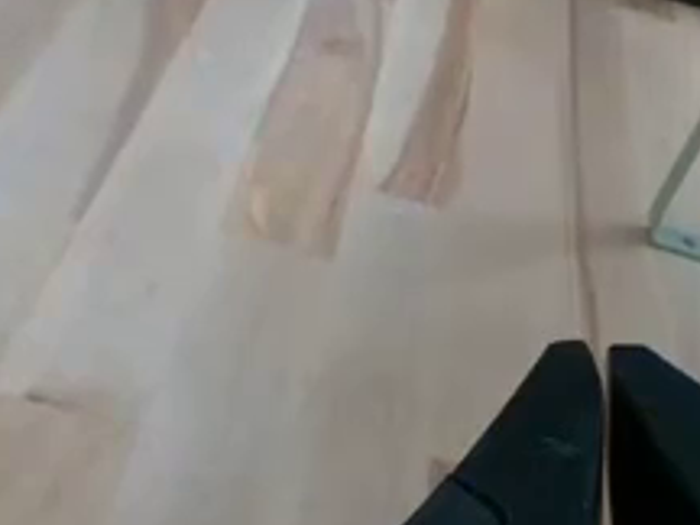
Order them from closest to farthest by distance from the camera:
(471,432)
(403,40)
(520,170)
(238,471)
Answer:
(238,471), (471,432), (520,170), (403,40)

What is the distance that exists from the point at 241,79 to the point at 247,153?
51 mm

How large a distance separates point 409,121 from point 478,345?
13.2 centimetres

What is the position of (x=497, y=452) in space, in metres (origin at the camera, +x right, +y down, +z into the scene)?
(0.011, 0.014, 0.079)

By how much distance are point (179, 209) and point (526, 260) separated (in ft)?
0.438

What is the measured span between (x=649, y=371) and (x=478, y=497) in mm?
31

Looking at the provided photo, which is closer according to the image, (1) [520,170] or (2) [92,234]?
(2) [92,234]

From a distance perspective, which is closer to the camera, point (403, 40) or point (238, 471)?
point (238, 471)

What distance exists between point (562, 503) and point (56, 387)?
27.1 centimetres

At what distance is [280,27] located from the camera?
0.496 m

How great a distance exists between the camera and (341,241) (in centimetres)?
39.7

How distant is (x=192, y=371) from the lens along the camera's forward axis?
13.27 inches

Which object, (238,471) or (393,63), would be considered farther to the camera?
(393,63)

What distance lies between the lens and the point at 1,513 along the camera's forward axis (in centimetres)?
29.0

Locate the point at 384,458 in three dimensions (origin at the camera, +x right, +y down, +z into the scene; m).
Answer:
(0.012, 0.060, 0.328)

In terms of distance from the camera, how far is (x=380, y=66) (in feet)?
1.617

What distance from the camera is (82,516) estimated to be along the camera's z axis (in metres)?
0.293

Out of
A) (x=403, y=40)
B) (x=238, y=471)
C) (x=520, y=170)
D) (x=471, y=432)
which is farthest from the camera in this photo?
(x=403, y=40)

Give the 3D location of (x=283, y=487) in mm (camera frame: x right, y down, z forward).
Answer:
(-18, 65, 313)

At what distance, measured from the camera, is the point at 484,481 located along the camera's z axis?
0.074m

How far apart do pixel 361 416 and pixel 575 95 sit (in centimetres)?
24.7

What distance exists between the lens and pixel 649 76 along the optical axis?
549mm

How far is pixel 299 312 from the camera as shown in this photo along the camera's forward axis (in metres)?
0.365
